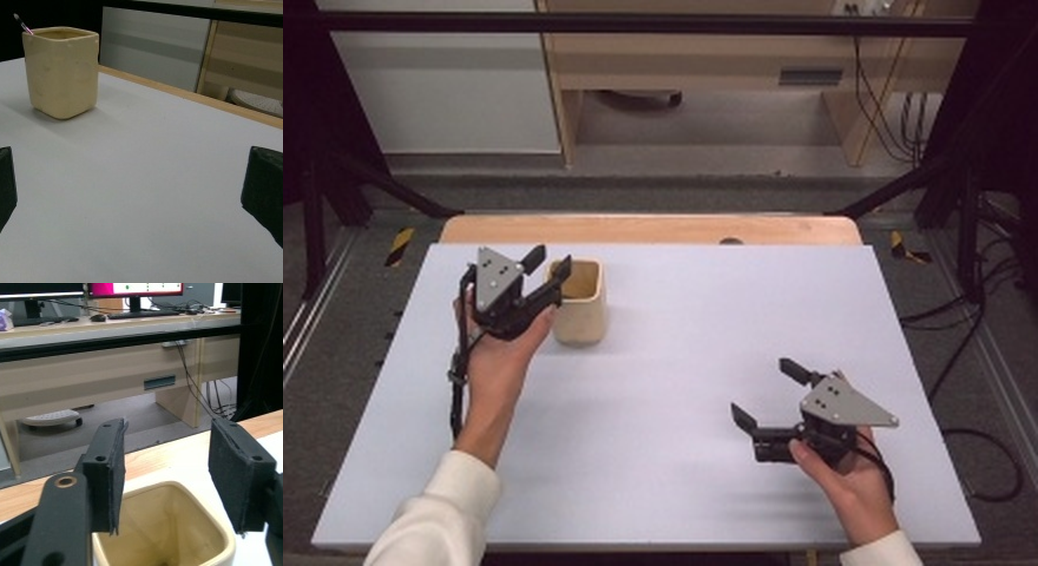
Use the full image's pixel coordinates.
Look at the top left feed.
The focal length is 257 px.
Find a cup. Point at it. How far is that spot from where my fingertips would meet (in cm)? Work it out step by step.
Where the fingertips would meet: at (127, 156), depth ≈ 11.2 cm
Cup: at (60, 71), depth ≈ 31.9 cm
Ahead = object depth − fingertip depth = 31.9 − 11.2 = 20.7 cm
Right of the fingertips ≈ -6.6 cm
Down from the fingertips ≈ -9.4 cm
Distance = √(ahead² + right² + down²) = √(20.7² + (-6.6)² + (-9.4)²) = 23.7 cm
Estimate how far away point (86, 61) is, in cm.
33.9
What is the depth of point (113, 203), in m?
0.229
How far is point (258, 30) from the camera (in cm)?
122.5
